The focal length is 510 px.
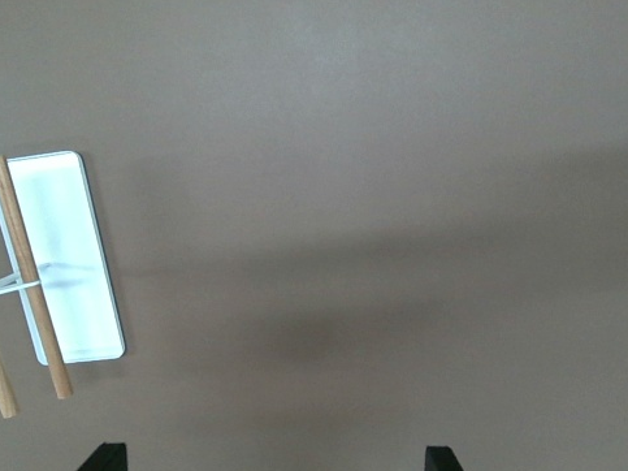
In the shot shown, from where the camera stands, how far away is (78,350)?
58.7 centimetres

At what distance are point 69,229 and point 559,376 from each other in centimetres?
58.1

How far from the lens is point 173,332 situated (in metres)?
0.582

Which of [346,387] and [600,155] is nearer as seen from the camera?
[600,155]

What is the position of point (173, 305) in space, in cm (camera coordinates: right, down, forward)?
(-16.2, 8.0, 57.5)

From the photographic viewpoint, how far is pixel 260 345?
0.581m

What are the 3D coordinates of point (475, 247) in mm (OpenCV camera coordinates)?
(174, 14, 547)

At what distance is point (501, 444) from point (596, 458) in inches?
4.58

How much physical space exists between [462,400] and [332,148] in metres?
0.328

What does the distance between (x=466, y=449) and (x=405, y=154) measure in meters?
0.361

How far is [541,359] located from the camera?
1.868ft

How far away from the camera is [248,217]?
0.551 m

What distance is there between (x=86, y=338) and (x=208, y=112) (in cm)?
30.0

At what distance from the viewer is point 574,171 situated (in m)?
0.526

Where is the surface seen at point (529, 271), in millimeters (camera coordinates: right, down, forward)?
(236, 39, 549)

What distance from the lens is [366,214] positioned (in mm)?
545

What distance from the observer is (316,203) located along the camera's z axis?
1.787ft

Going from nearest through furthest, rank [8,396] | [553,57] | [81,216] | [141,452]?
[8,396]
[553,57]
[81,216]
[141,452]

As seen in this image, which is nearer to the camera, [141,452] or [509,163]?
[509,163]

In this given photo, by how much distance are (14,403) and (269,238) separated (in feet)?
0.981

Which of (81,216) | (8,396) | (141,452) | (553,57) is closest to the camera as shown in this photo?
(8,396)

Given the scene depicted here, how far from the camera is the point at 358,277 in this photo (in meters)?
0.559
